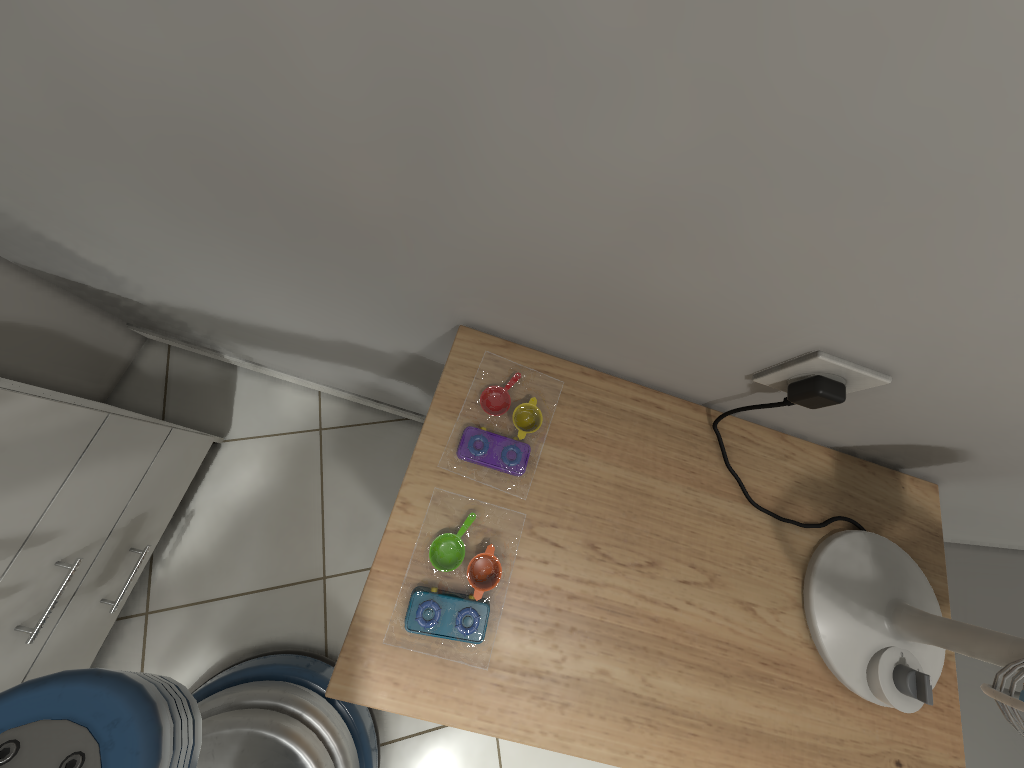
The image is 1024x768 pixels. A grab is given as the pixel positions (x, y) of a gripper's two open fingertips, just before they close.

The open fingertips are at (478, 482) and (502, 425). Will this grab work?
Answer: Yes

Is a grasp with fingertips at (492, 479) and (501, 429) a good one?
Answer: Yes

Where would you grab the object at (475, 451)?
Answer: [[487, 480], [504, 426]]

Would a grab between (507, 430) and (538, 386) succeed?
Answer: Yes

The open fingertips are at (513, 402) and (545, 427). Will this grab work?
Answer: Yes

